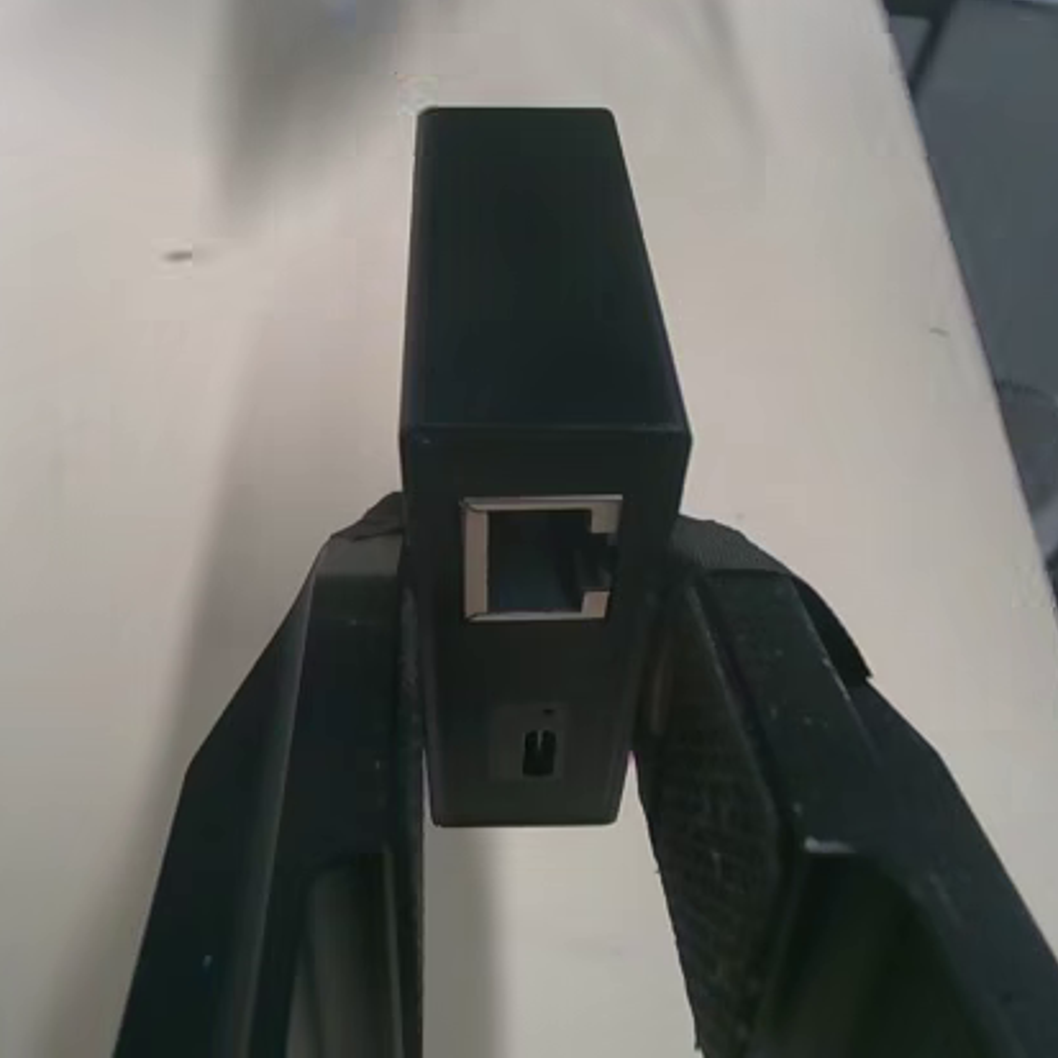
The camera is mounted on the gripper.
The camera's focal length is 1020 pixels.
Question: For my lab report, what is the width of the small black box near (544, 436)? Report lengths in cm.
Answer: Somewhere near 2.0 cm.

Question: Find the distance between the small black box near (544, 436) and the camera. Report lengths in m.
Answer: Maybe 0.071 m.

